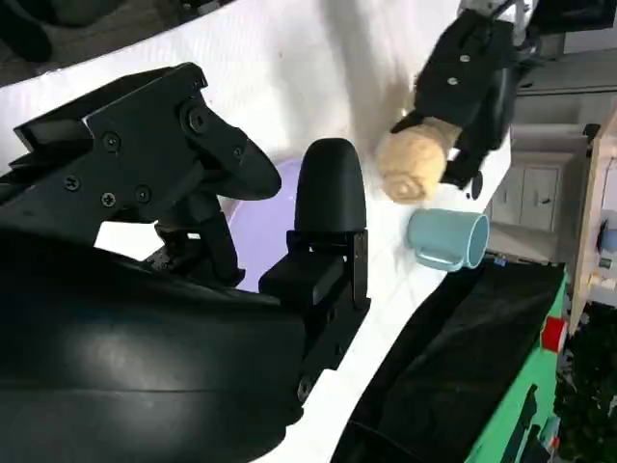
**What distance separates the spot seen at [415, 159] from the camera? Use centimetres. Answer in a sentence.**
The spot seen at [415, 159] sits about 31.7 cm away.

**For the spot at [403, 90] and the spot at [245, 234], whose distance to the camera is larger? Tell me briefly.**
Farther: the spot at [403, 90]

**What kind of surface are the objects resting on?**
A white tabletop

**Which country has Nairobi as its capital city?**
Kenya

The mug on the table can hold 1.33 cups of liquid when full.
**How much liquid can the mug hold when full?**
1.33 cups

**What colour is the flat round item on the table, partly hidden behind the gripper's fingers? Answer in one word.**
Purple

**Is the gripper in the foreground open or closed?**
Open

